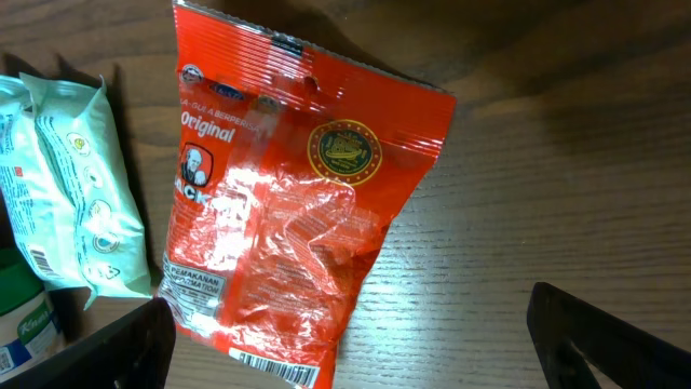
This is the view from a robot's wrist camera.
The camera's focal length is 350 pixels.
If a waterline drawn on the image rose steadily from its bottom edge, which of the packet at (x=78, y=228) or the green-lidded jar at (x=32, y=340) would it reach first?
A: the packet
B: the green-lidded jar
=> B
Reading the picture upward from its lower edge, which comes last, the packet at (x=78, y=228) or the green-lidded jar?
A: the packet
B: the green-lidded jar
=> A
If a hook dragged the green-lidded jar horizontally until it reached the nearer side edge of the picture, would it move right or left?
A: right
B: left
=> B
